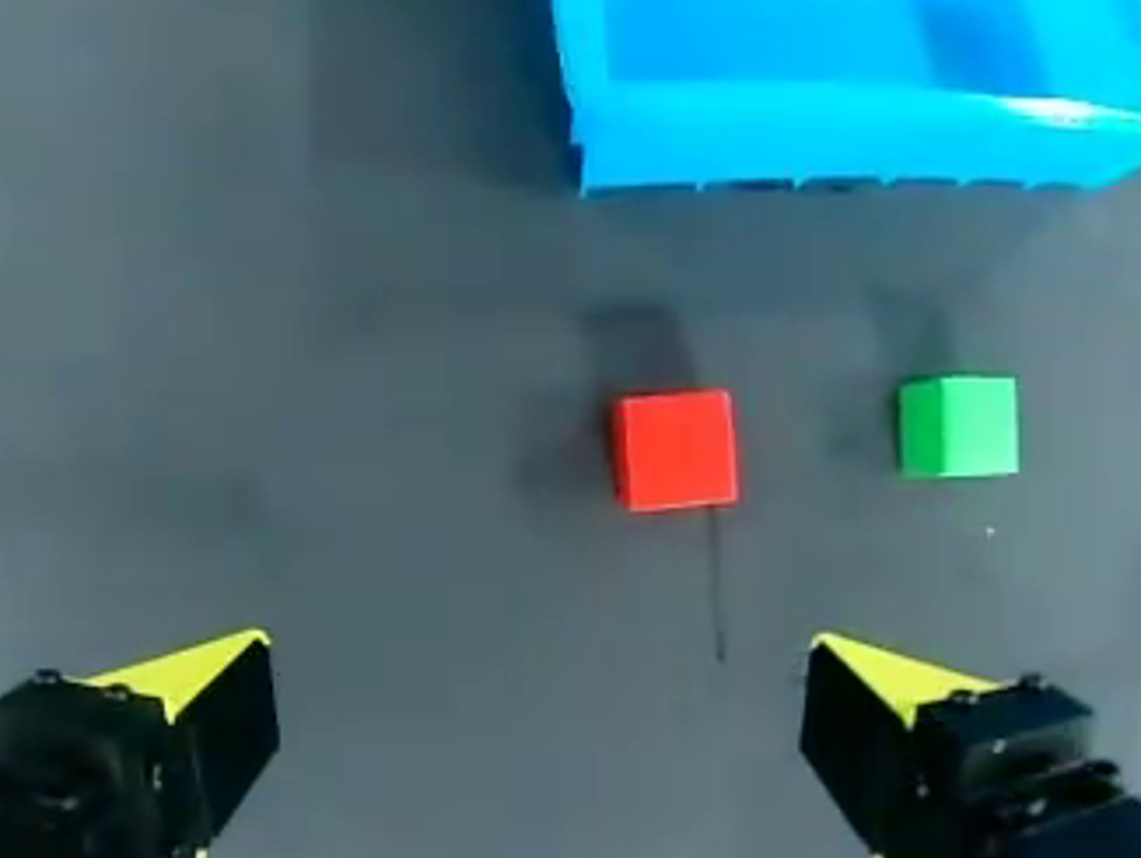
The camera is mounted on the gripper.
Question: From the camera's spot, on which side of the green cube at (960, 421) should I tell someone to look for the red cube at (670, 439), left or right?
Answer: left

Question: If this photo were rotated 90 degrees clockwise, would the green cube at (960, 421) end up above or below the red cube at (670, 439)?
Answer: below

